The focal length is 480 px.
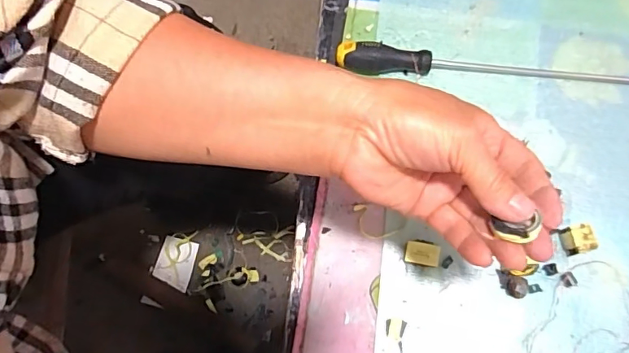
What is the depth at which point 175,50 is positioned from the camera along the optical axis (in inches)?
10.82

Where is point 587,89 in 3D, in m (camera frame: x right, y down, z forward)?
(0.284, -0.090, 0.473)

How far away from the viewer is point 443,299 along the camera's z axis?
429mm

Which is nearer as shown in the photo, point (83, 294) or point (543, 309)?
point (543, 309)

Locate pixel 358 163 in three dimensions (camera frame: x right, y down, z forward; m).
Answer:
(0.024, -0.007, 0.257)

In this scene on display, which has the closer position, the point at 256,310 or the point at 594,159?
the point at 594,159

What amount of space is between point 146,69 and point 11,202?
109mm

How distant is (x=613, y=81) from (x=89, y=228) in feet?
2.424

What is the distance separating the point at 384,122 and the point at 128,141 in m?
0.152

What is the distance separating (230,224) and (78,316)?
0.252 metres

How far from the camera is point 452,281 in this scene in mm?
433

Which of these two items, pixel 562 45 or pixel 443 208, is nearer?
pixel 443 208

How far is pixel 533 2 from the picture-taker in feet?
1.667

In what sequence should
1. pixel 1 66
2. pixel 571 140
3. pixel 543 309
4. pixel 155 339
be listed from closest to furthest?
pixel 1 66
pixel 543 309
pixel 571 140
pixel 155 339

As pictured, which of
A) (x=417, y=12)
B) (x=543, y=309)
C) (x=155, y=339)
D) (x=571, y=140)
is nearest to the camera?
(x=543, y=309)

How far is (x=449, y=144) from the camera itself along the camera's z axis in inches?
9.44

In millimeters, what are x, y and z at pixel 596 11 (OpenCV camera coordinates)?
(308, -180, 497)

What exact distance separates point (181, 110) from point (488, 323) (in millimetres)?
324

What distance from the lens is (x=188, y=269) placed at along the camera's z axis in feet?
2.483

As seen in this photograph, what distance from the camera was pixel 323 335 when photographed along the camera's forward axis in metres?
0.431

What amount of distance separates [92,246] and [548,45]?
69.0cm

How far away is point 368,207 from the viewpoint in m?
0.458

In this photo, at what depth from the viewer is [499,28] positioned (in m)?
0.503
